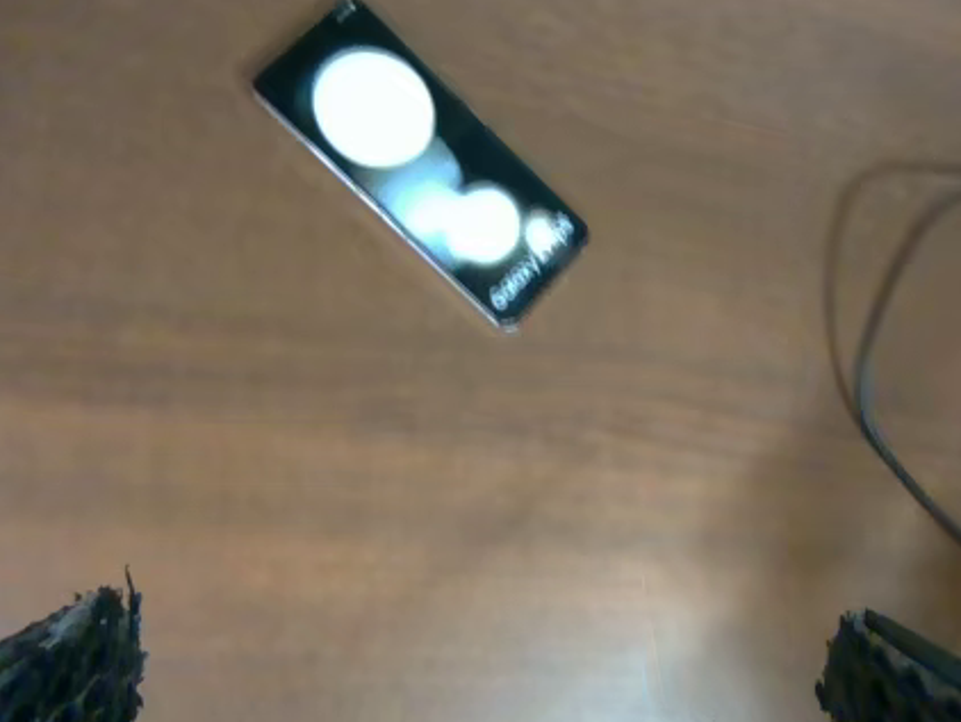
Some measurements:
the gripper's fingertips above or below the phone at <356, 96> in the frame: below
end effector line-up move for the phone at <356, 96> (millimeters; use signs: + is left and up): [67, 40]
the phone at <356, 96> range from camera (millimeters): 350
